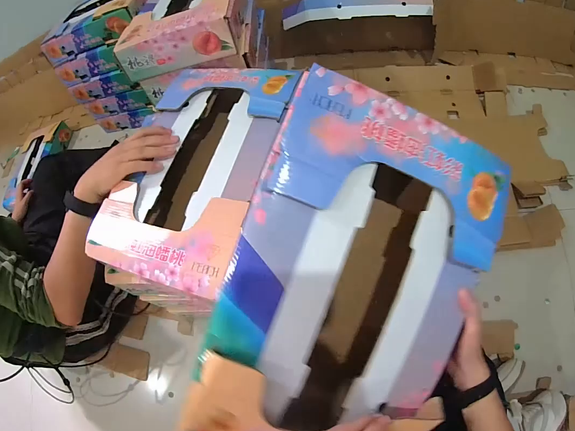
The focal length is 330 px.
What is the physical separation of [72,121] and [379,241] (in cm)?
152.1

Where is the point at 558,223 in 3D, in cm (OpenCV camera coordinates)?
(72.2, 3.1, 66.7)

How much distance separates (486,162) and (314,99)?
0.644 feet

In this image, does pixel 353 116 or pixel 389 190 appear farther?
pixel 389 190

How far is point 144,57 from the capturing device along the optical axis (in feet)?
1.851

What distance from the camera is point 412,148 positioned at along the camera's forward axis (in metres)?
0.296

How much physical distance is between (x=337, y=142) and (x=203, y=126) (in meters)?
0.420

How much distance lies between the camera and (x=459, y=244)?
0.293 meters

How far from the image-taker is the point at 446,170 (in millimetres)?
299

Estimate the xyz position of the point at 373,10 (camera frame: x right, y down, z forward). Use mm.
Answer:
(251, -614, 829)

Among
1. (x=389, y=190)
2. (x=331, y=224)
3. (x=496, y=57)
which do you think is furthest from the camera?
(x=496, y=57)

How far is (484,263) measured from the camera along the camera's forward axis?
0.292 m

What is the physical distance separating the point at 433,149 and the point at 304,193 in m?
0.137

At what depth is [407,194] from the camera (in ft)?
1.258

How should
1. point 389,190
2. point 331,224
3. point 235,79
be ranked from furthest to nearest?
point 235,79, point 389,190, point 331,224

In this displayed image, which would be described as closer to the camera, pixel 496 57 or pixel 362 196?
pixel 362 196

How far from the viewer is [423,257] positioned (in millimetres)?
298

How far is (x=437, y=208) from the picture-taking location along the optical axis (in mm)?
300

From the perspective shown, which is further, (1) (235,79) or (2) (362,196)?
(1) (235,79)

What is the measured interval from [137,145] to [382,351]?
0.435 meters

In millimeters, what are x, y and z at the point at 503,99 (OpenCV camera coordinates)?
(682, -362, 839)

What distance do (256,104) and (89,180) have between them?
0.297m

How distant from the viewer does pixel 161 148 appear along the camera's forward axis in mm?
484
